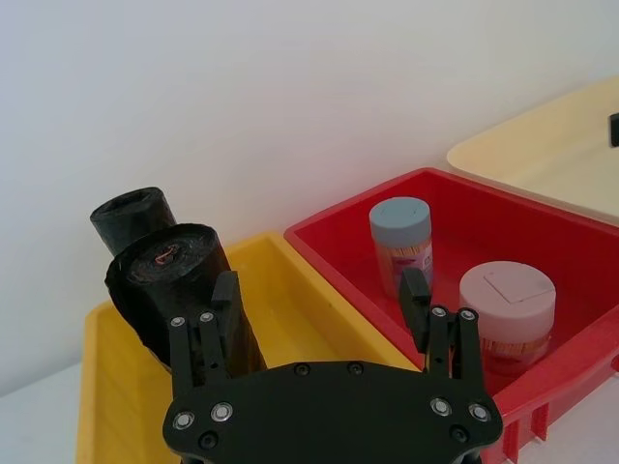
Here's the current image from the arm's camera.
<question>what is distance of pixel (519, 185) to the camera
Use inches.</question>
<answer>18.5 inches</answer>
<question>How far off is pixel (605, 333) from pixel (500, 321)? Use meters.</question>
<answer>0.051 meters</answer>
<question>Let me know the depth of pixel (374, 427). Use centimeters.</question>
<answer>9.8 centimeters</answer>
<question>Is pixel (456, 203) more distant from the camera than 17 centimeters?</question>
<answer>Yes</answer>
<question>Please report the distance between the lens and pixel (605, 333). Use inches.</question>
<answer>7.5 inches</answer>
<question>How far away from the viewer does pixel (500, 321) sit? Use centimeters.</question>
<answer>19.5 centimeters</answer>
